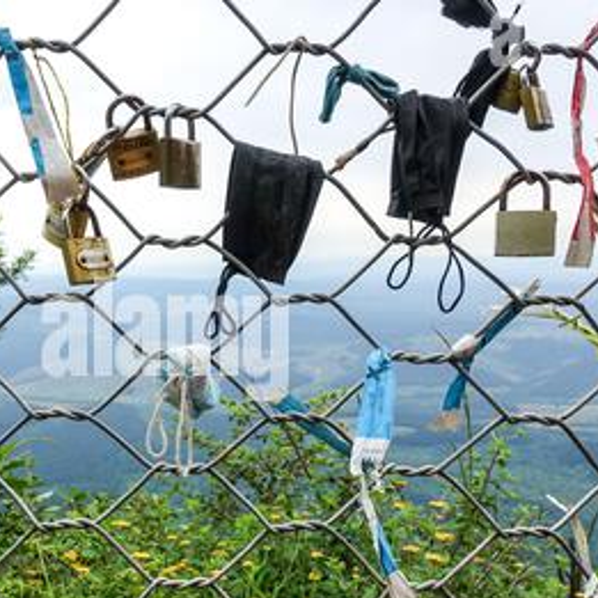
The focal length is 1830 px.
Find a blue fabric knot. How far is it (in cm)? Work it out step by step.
Pixel: (356, 79)
Edge pixels: (326, 92), (395, 81)
Apparent size = √((395 - 326)² + (92 - 81)²) = 70 px
Physical size ≈ 4.4 cm
Distance from the camera = focal length × physical size / apparent size = 1830 × 4.4 / 70 = 115.0 cm
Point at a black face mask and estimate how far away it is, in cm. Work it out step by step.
Pixel: (266, 214)
Edge pixels: (216, 333), (285, 154)
Apparent size = √((285 - 216)² + (333 - 154)²) = 192 px
Physical size ≈ 12.0 cm
Distance from the camera = focal length × physical size / apparent size = 1830 × 12.0 / 192 = 114.4 cm
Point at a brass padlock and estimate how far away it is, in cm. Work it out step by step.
Pixel: (525, 223)
Edge pixels: (523, 255), (530, 172)
Apparent size = √((530 - 523)² + (255 - 172)²) = 83 px
Physical size ≈ 5.1 cm
Distance from the camera = focal length × physical size / apparent size = 1830 × 5.1 / 83 = 112.4 cm
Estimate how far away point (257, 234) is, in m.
1.154
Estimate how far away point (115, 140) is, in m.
1.135
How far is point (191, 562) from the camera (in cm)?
158.3
